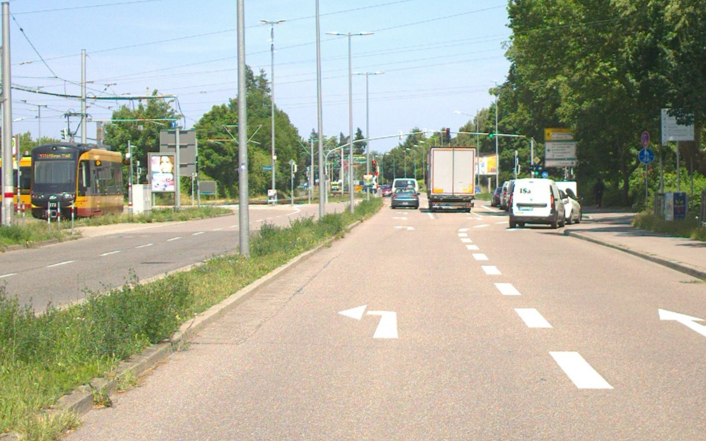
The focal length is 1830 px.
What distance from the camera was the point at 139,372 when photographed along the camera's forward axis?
13.8 m

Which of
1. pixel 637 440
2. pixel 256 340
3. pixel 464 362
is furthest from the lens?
pixel 256 340

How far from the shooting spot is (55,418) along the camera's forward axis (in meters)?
10.9

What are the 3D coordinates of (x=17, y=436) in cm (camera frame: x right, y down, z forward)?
(-185, 119, 1020)

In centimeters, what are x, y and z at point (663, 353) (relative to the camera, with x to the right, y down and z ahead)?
(287, 122, 1686)

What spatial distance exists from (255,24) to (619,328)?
555 inches

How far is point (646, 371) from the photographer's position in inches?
598

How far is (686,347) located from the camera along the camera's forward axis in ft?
57.5

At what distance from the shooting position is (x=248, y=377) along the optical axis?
14.5 m

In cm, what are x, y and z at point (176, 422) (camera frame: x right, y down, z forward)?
(-113, 129, 1182)

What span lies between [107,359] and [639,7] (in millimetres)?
62723

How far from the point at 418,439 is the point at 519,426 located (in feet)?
2.71

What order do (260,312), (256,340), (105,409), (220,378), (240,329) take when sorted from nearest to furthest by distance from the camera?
(105,409) → (220,378) → (256,340) → (240,329) → (260,312)

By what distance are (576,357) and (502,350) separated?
101 cm

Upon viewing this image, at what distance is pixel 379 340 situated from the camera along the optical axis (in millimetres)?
18040

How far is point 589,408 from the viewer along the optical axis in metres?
12.6

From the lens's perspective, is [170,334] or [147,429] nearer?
[147,429]

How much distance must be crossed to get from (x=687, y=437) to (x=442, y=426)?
154 cm

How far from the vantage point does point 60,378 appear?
13.1 m

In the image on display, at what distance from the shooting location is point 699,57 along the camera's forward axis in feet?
201

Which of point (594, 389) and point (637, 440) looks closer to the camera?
point (637, 440)

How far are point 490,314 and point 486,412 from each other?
943 centimetres
